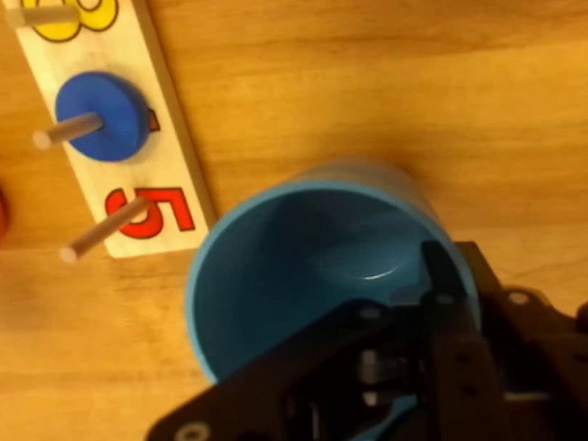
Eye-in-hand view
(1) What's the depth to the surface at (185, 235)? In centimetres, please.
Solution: 25.5 cm.
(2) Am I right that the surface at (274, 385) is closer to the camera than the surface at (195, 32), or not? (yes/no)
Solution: Yes.
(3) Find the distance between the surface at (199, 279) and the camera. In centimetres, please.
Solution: 14.5 cm.
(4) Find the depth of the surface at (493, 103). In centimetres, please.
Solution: 20.6 cm.
